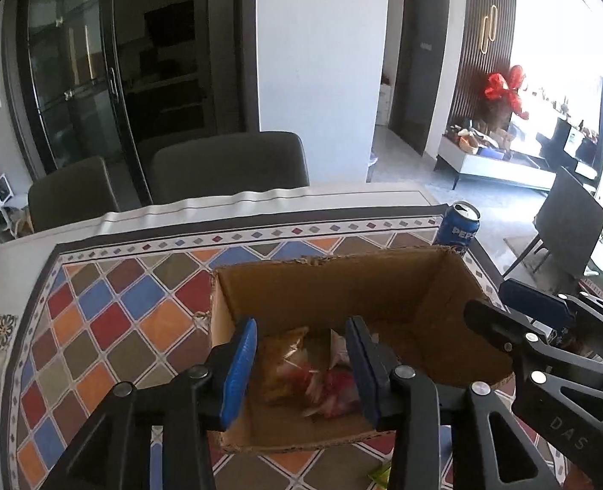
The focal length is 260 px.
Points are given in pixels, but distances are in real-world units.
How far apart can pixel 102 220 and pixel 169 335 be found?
1.305ft

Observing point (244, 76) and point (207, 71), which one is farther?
point (207, 71)

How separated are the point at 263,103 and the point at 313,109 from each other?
238mm

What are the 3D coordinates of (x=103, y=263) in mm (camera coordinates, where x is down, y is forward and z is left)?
(30, 401, 383)

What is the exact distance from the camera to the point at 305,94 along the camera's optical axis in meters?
1.073

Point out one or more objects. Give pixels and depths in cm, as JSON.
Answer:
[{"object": "blue Pepsi can", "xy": [458, 231], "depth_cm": 35.3}, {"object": "open cardboard box", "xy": [325, 282], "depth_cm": 23.8}]

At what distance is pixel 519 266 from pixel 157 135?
3857 mm

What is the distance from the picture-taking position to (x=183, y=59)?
7.466ft

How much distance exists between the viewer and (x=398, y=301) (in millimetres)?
282

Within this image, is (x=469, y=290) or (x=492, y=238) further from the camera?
(x=492, y=238)

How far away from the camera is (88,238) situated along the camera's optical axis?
450 mm

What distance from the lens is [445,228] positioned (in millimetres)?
373

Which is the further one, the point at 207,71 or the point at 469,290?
the point at 207,71

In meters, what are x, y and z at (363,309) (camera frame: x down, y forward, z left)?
(0.071, 0.281, -0.070)

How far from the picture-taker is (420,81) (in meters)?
2.428

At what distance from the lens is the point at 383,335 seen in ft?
1.010

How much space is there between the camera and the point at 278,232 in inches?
18.32

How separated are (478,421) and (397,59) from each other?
3.551 metres
